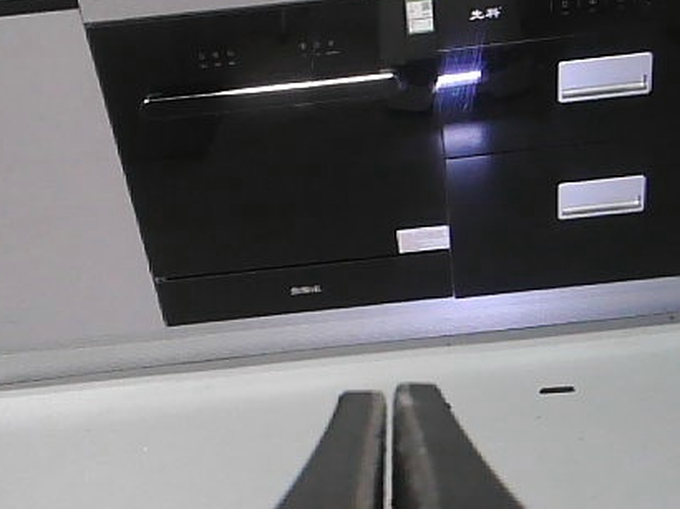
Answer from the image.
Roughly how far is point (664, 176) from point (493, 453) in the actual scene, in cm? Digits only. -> 60
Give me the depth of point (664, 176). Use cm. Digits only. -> 151
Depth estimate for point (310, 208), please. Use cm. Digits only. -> 154
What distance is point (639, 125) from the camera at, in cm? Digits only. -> 146
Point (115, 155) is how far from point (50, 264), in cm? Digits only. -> 27
